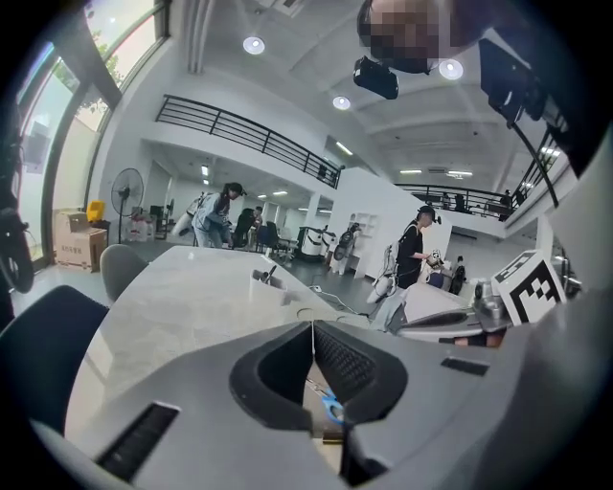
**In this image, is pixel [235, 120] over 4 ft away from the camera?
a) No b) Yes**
b

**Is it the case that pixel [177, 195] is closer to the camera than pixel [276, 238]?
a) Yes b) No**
b

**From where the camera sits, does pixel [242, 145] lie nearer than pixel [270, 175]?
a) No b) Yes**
b

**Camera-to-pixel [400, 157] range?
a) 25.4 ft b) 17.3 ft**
b

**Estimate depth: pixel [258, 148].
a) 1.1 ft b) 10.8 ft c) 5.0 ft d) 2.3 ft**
b

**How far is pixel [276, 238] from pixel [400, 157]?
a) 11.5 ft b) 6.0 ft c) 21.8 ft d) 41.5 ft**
c

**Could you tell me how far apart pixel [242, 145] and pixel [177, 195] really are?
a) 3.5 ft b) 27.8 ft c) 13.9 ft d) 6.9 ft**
c

